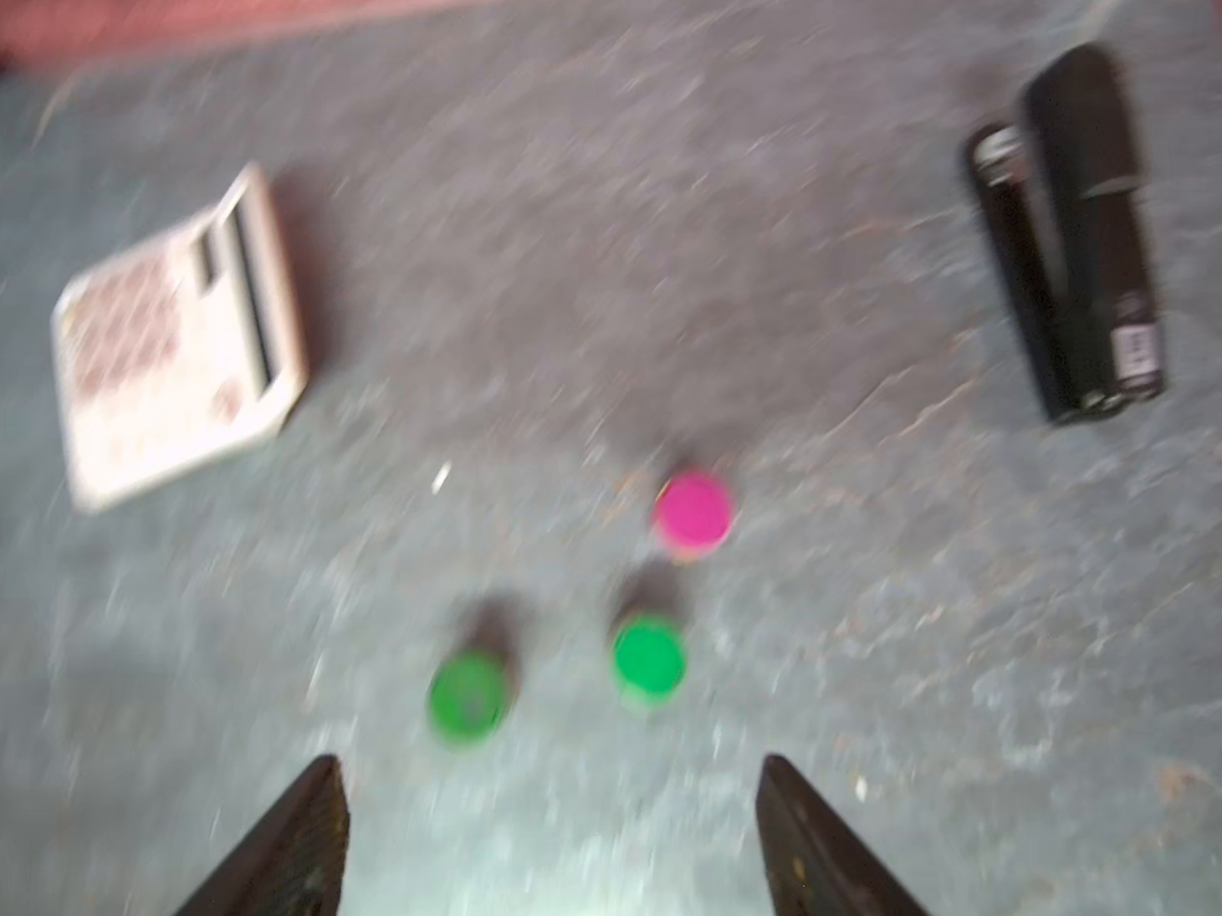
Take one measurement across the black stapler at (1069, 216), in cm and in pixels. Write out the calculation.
True span ≈ 14.3 cm
Endpoints: (1031, 83), (1124, 407)
Apparent span = √((1124 - 1031)² + (407 - 83)²) = 337 px
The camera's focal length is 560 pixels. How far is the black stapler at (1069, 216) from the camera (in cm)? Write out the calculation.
Depth = focal length · true span / apparent span = 560 · 14.3 / 337 = 23.8 cm
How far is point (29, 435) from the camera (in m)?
0.310
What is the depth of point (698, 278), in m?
0.300
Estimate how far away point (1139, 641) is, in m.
0.250
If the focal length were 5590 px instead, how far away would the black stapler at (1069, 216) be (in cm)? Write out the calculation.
Depth = focal length · true span / apparent span = 5590 · 14.3 / 337 = 237.2 cm
